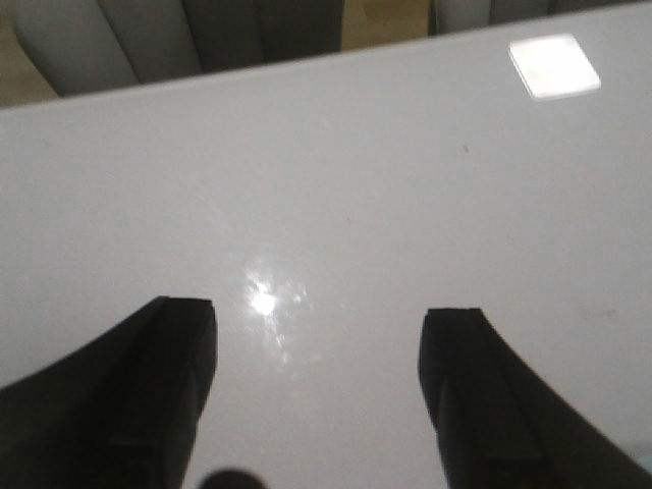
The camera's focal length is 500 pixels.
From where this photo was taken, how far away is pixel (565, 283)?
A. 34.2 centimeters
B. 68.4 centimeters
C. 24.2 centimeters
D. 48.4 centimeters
D.
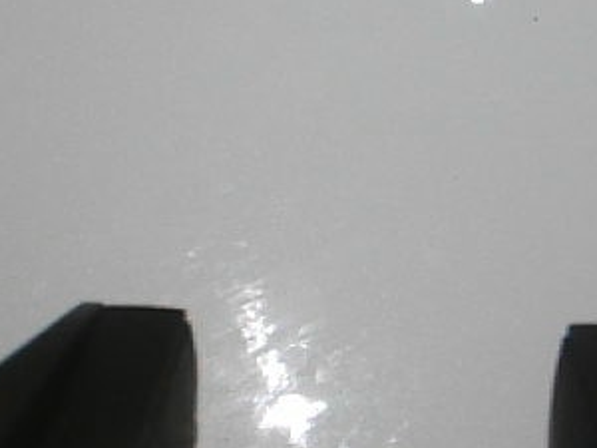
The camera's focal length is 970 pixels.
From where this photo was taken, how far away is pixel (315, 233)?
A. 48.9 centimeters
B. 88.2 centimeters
A.
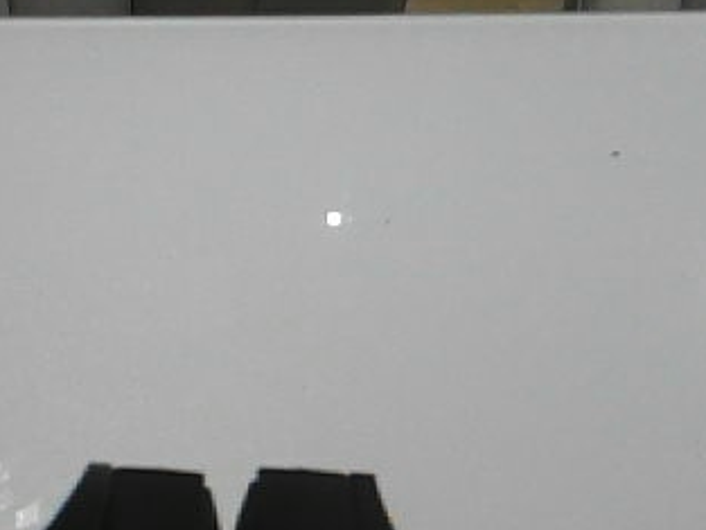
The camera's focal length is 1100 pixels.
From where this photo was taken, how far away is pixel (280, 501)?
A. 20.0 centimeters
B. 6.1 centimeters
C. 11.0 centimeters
C.
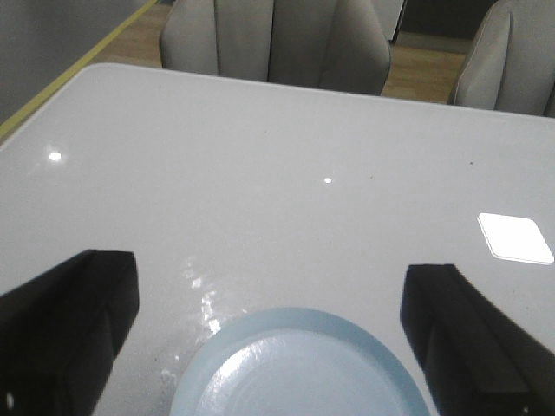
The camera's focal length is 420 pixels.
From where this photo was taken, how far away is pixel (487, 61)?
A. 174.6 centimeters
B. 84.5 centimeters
B.
